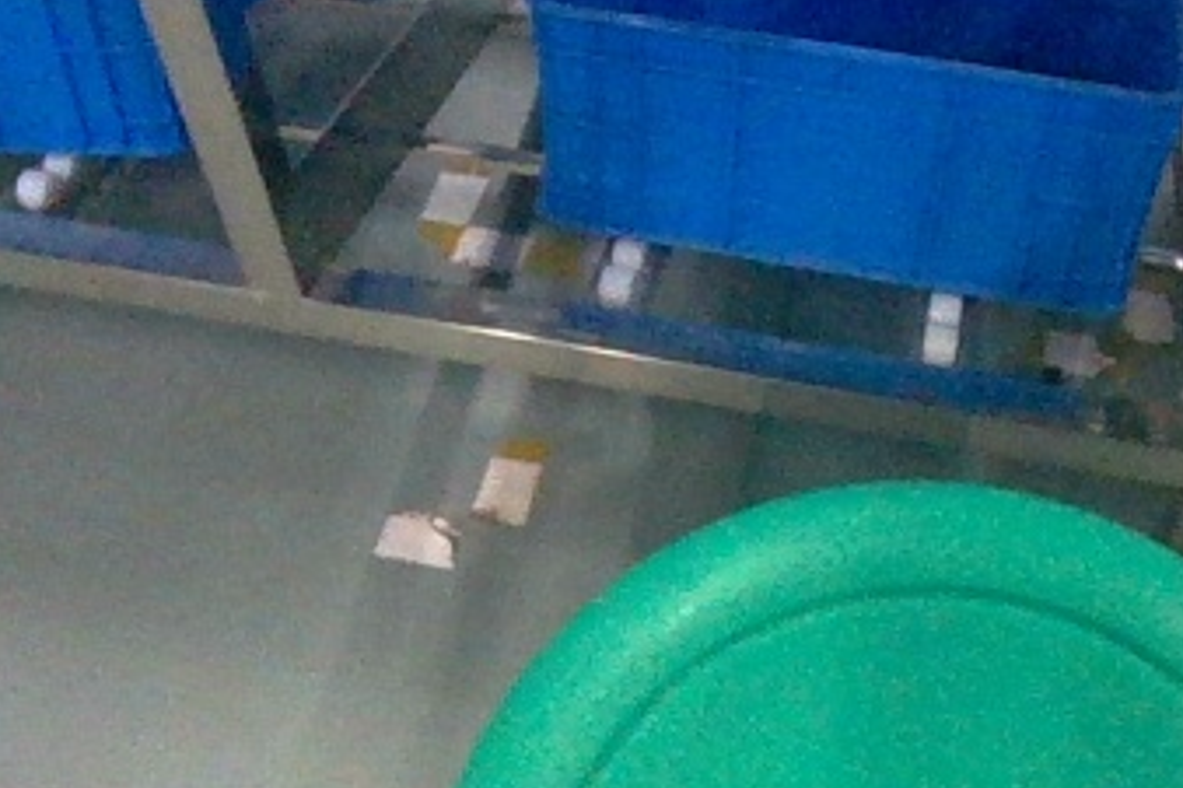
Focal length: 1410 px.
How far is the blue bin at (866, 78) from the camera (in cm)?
87.6
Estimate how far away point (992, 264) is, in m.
0.944
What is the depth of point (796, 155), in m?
0.911
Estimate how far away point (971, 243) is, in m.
0.935
